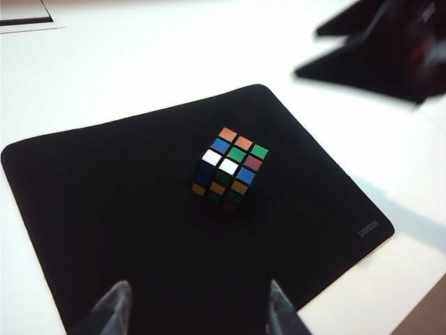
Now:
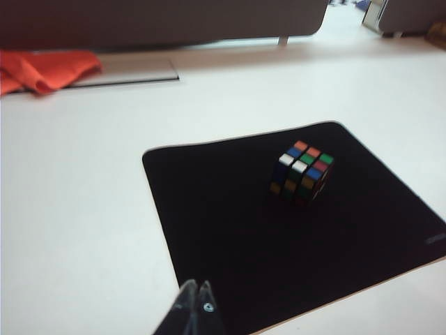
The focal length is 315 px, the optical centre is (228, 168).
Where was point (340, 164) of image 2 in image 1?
[269, 144]
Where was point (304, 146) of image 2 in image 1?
[232, 135]
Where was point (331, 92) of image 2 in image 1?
[253, 44]
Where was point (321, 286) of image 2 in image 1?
[259, 317]
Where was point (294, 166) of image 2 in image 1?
[222, 166]
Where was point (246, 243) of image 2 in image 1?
[165, 276]
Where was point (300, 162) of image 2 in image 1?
[228, 160]
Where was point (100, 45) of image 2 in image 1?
out of view
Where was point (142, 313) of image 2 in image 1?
out of view
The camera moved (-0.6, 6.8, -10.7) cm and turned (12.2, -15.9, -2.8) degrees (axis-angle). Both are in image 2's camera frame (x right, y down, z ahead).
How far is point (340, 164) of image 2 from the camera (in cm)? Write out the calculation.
Match in image 1: (269, 144)
Lens distortion: small
With the camera's turn undone = (269, 144) rotated by (-12.2, 15.9, 2.8) degrees = (364, 217)
Disparity in y = 217 − 164 = 53 px
Pixels from centre = 217 − 168 = 49 px
Depth = (focal length × move down − pixels from centre × move ahead) / disparity = (315 × 6.8 − 49 × (-10.7)) / 53 = (2142 − (-524.3)) / 53 = 2666.3 / 53 = 50.3 cm
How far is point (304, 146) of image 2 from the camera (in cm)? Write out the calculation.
Match in image 1: (232, 135)
Lens distortion: small
With the camera's turn undone = (232, 135) rotated by (-12.2, 15.9, 2.8) degrees = (322, 205)
Disparity in y = 205 − 146 = 59 px
Pixels from centre = 205 − 168 = 37 px
Depth = (focal length × move down − pixels from centre × move ahead) / disparity = (315 × 6.8 − 37 × (-10.7)) / 59 = (2142 − (-395.9)) / 59 = 2537.9 / 59 = 43.0 cm
